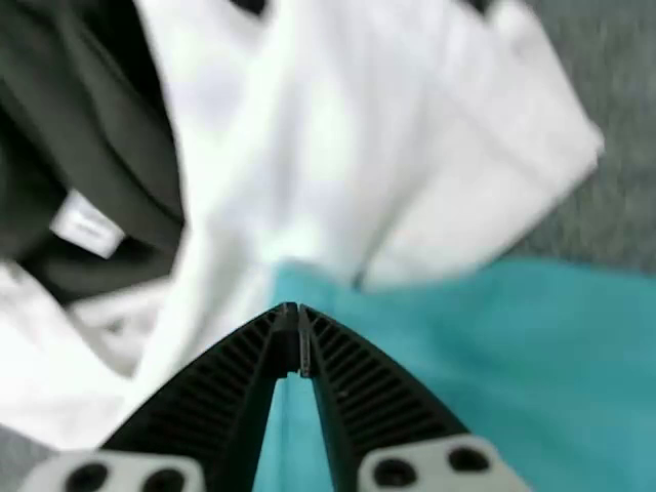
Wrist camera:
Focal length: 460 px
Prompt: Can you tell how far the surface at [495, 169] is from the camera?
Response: 168 mm

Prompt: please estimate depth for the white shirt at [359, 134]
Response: 158 mm

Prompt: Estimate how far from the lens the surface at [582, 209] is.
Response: 173 mm

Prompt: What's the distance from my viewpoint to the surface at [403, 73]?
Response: 158 mm

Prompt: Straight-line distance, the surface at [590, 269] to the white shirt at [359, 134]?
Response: 104 mm

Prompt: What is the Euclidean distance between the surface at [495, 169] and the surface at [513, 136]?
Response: 12 mm

